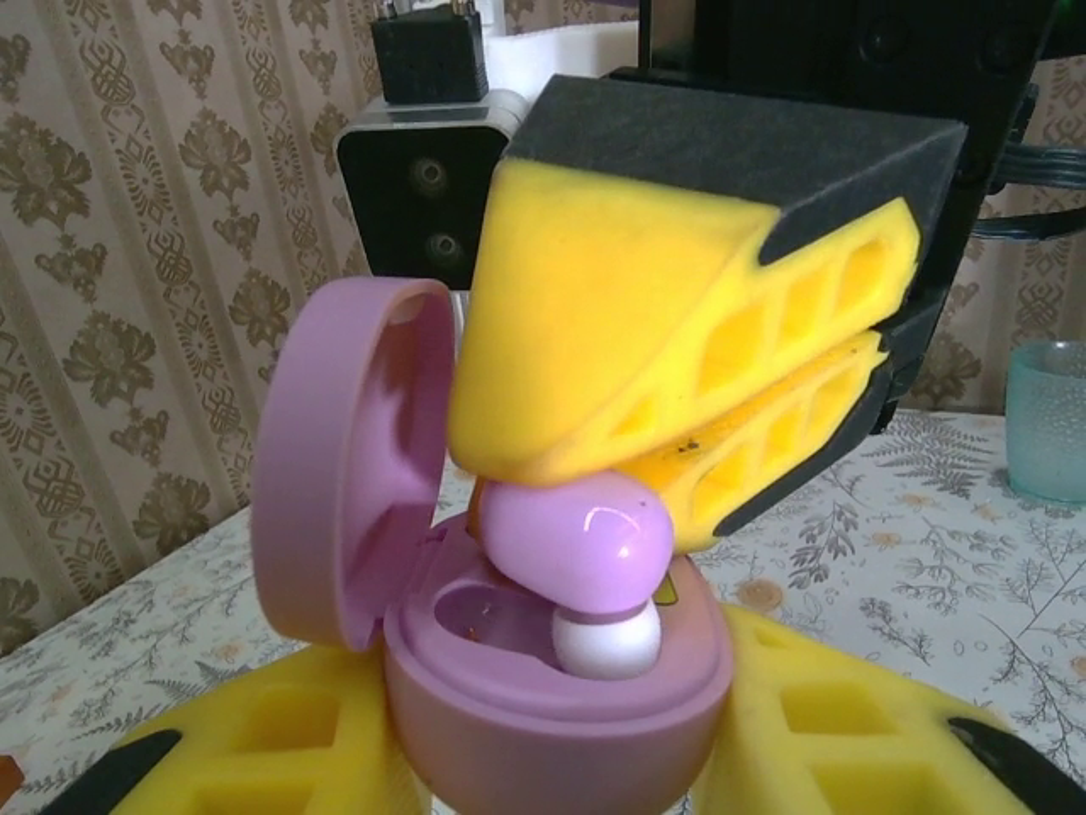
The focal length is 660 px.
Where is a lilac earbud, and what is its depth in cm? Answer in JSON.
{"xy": [586, 544], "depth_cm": 6.4}
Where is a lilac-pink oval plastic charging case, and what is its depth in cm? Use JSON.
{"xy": [503, 734], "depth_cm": 5.8}
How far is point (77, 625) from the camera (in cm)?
45.8
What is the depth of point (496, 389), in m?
0.07
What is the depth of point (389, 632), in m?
0.07
